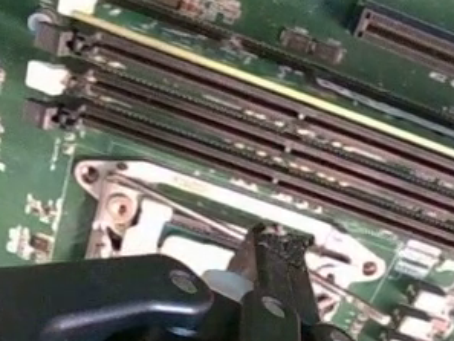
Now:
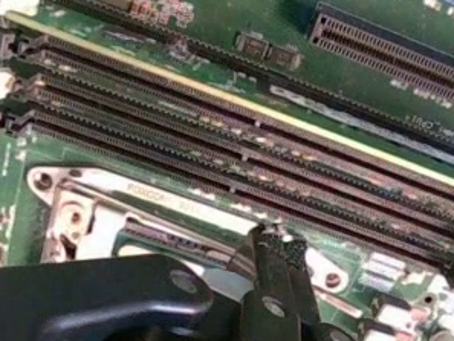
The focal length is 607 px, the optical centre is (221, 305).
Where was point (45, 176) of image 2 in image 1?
[91, 170]
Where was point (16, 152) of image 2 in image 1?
[64, 146]
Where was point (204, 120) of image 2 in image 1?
[248, 113]
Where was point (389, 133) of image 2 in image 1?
[431, 124]
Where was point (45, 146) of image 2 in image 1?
[93, 140]
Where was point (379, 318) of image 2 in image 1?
[415, 305]
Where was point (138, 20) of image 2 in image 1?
[186, 17]
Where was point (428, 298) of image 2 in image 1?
out of view
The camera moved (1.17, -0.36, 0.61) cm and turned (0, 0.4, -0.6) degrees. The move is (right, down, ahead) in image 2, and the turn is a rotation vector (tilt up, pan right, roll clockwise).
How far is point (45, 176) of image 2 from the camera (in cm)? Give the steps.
Same point in image 1: (91, 170)
Lens distortion: small
Without the rotation = (91, 170) rotated by (0, -0.4, 0.6) degrees = (88, 168)
Shift in x = 88 − 45 = 43 px
Pixels from centre = 88 − 221 = -133 px
Depth = (focal length × move right − pixels from centre × move ahead) / shift = (607 × 1.17 − (-133) × 0.61) / 43 = (710.19 − (-81.13)) / 43 = 791.32 / 43 = 18.4 cm
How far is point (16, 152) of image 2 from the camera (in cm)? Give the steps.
Same point in image 1: (64, 146)
Lens distortion: small
Without the rotation = (64, 146) rotated by (0, -0.4, 0.6) degrees = (61, 144)
Shift in x = 61 − 16 = 45 px
Pixels from centre = 61 − 221 = -160 px
Depth = (focal length × move right − pixels from centre × move ahead) / shift = (607 × 1.17 − (-160) × 0.61) / 45 = (710.19 − (-97.6)) / 45 = 807.79 / 45 = 18.0 cm
